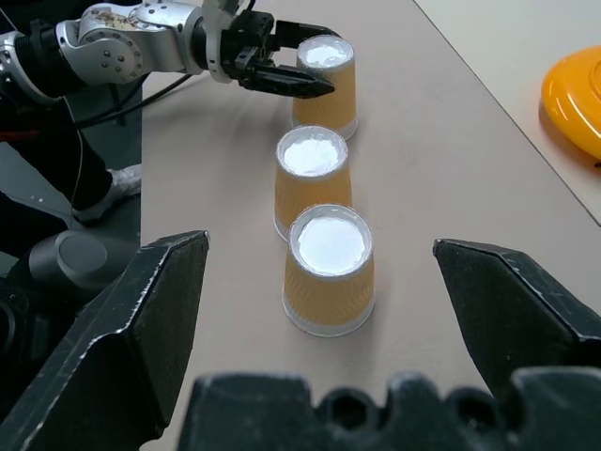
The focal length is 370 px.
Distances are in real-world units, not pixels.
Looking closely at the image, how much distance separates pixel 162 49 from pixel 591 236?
0.413 meters

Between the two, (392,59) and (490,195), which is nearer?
(490,195)

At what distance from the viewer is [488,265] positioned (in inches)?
3.07

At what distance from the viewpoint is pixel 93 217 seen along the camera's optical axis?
125.1 centimetres

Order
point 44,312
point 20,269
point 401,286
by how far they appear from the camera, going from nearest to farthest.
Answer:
1. point 401,286
2. point 44,312
3. point 20,269

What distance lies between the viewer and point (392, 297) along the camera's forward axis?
29.0cm

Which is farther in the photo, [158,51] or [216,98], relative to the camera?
[216,98]

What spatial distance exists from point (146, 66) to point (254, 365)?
0.958ft

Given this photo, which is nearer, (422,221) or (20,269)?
(422,221)

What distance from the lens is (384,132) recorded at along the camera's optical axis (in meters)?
0.393

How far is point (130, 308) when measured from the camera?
0.061 metres

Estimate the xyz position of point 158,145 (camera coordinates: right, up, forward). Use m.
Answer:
(-0.147, 0.085, 0.395)

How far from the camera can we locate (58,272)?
42.8cm

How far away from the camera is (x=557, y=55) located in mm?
452

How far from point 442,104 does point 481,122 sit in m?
0.047

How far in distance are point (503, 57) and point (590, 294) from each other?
318 millimetres

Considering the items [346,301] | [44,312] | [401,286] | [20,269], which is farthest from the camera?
[20,269]

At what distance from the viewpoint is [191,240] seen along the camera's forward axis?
9.0 centimetres

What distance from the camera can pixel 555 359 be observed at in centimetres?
6.2

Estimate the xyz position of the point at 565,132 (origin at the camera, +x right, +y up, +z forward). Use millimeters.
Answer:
(254, 87, 342)

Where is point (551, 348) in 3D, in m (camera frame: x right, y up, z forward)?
(0.044, -0.021, 0.062)

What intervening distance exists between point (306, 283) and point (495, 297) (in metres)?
0.158

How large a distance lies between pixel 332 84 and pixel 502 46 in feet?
0.960
